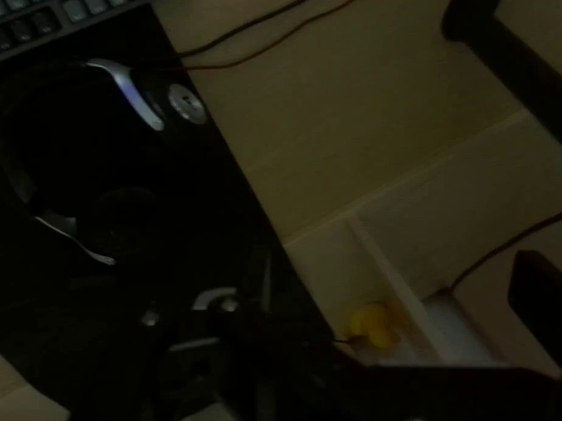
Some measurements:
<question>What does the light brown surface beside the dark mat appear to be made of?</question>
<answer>It appears to be made of pale wood or a wood-like material.</answer>
<question>I need to know which of the black mat at pixel <220, 205> and the headphones at pixel <135, 99> is farther from the camera.</question>
<answer>The black mat</answer>
<question>Which one's further back, pixel <222, 41> or pixel <498, 172>?</question>
<answer>Pixel <498, 172></answer>
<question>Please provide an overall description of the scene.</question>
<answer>The scene is a dimly lit workspace viewed from above, with a black mat on a light brown surface. Headphones lie on the mat near part of a keyboard, and thin cables run nearby. Toward the lower right, a small yellow object sits beside a pale divider, while dark mechanical parts occupy the bottom of the view.</answer>
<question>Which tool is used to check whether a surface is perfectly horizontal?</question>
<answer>A spirit level.</answer>
<question>Let me know the depth of pixel <368, 350>. Give it in inches. Round it.</question>
<answer>About 29 inches</answer>
